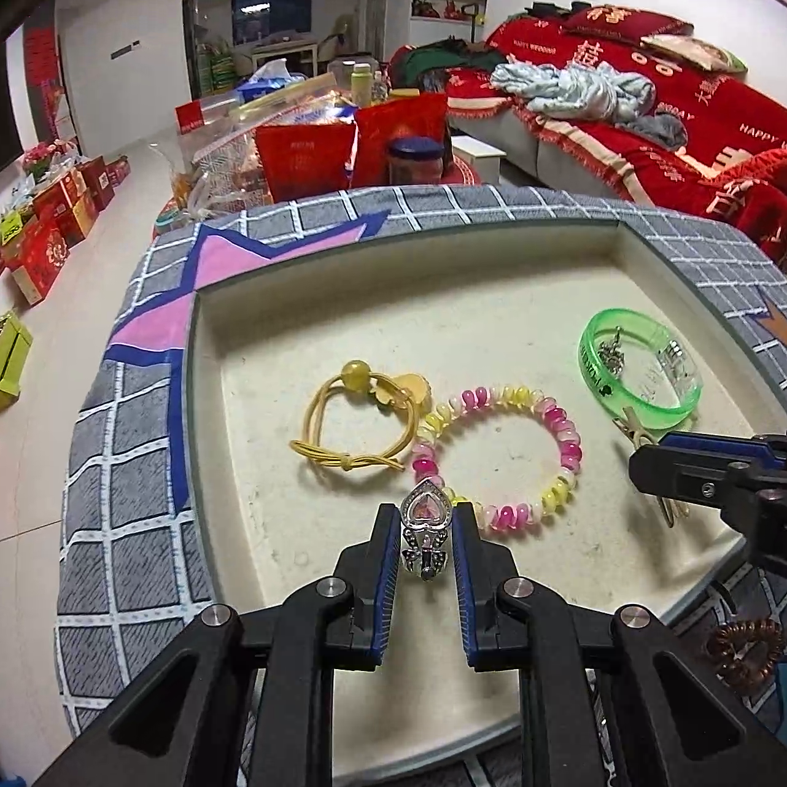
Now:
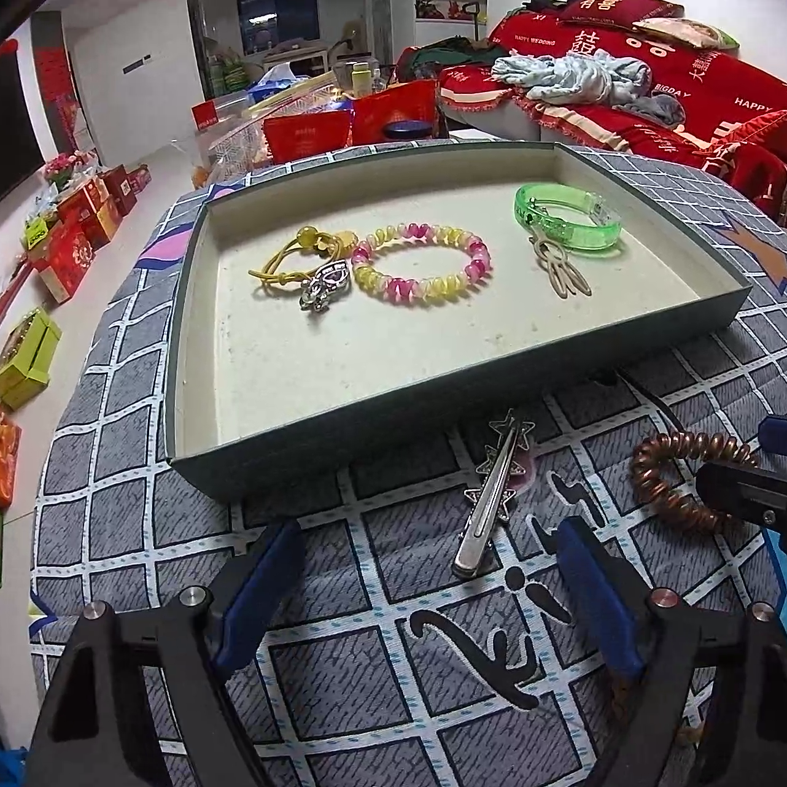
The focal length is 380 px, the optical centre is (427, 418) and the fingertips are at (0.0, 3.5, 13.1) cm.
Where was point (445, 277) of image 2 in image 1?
[552, 488]
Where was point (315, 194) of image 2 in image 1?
[337, 279]
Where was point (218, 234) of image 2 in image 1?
[215, 328]
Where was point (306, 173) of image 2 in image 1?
[328, 254]
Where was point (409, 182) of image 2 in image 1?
[447, 268]
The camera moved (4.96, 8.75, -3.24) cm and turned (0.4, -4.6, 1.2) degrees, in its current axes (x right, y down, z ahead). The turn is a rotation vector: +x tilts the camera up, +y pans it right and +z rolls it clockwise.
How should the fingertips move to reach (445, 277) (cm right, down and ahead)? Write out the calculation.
In image 1: (552, 488)
Lens distortion: small
With the camera's turn undone = (552, 488) rotated by (-0.4, 4.6, -1.2) degrees = (589, 490)
Shift in y = 490 - 277 = 213 px
Pixels from centre = 490 - 418 = 72 px
Depth = (focal length · move down - pixels from centre · move ahead) / shift = (380 · 8.75 - 72 · (-3.24)) / 213 = (3325 - (-233.28)) / 213 = 3558.28 / 213 = 16.7 cm
Right of the camera ≈ 0.9 cm
Down from the camera ≈ -6.5 cm
Offset = (right, down, depth) - fingertips = (0.9, -6.5, 16.7) - (0.0, 3.5, 13.1) = (0.9, -10.0, 3.6) cm
Between the fingers? no
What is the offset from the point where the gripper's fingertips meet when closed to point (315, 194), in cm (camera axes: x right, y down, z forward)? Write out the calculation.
In image 1: (337, 279)
Lens distortion: too large to triangulate
Depth by eye ≈ 22.5 cm
Right of the camera ≈ -7.9 cm
Down from the camera ≈ -15.7 cm
Offset = (right, down, depth) - fingertips = (-7.9, -15.7, 22.5) - (0.0, 3.5, 13.1) = (-7.9, -19.2, 9.4) cm
Between the fingers? no
